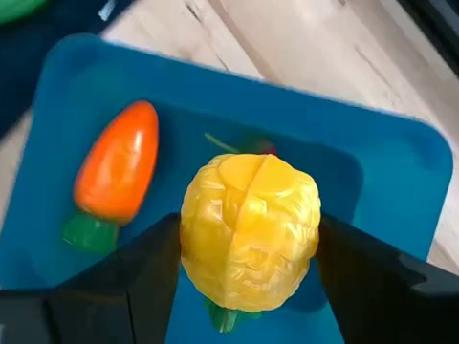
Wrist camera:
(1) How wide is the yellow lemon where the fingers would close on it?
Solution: About 4.1 cm, judging by the image.
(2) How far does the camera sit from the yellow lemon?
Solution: I'd say 8.7 cm.
